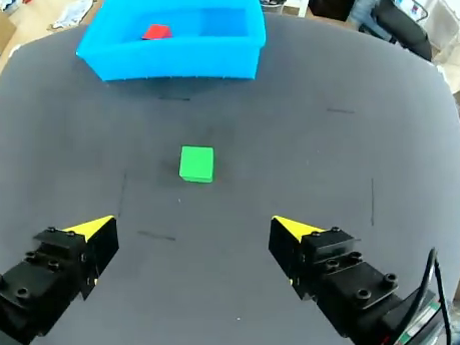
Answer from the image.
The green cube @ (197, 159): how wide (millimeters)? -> ~29mm.
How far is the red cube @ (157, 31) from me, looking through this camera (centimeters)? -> ~25.6cm.
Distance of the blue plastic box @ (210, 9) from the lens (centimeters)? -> ~29.8cm.
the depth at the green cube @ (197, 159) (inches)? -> ~7.6in.
